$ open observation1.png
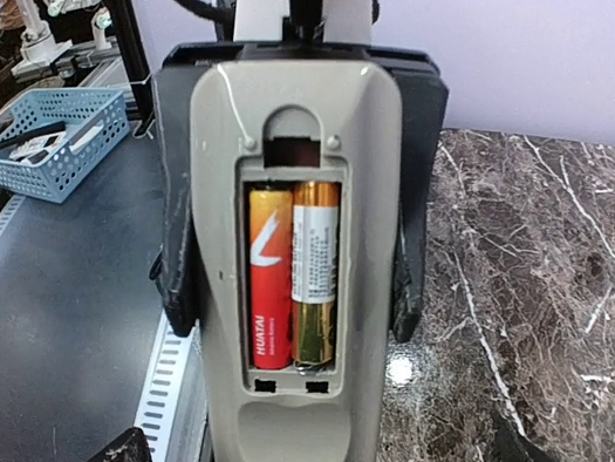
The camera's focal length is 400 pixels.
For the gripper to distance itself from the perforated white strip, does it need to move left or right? right
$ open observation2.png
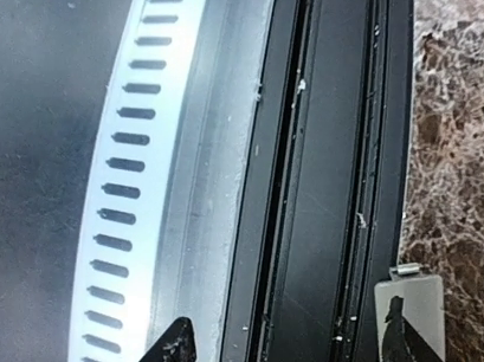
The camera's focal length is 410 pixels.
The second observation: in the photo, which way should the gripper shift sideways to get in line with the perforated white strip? left
